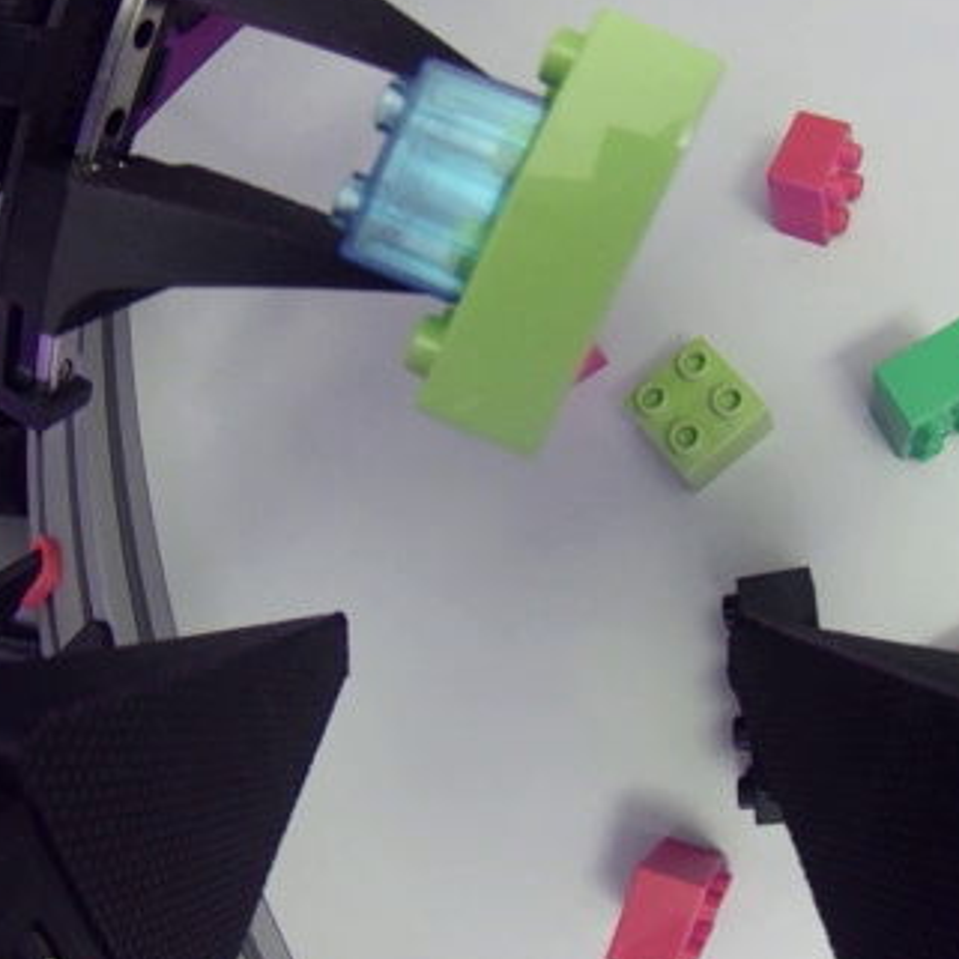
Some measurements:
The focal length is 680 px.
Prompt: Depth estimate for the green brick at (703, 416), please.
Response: ~190 mm

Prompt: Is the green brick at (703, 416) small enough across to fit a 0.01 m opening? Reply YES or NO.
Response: NO

